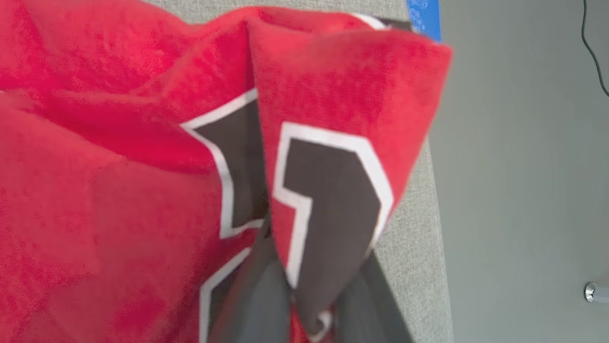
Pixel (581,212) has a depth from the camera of 40.3 inches.
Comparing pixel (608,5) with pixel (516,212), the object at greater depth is pixel (608,5).
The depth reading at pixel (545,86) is 39.8 inches.
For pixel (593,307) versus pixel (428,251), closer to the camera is pixel (428,251).
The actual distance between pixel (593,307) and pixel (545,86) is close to 23.6 inches.
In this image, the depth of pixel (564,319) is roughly 38.7 inches.
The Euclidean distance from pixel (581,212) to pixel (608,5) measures 25.2 inches.
